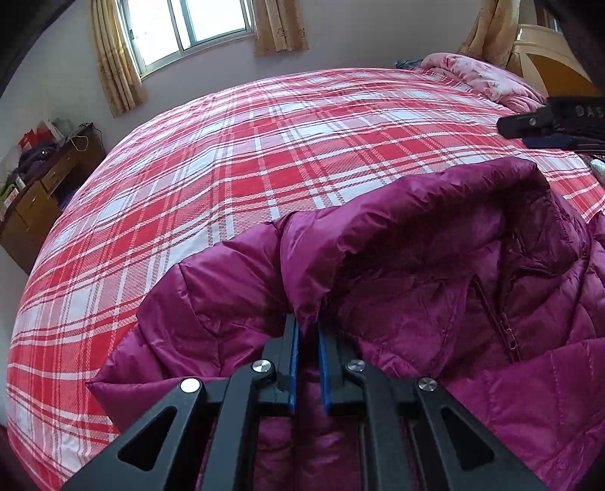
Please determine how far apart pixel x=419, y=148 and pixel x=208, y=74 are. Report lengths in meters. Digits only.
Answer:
1.874
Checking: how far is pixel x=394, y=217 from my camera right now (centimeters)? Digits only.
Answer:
10.8
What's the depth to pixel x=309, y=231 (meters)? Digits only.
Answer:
0.122
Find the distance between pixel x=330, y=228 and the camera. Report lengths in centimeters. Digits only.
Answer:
11.1
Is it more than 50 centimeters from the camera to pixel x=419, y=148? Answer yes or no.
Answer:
no
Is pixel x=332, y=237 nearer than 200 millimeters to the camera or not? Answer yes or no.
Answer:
yes
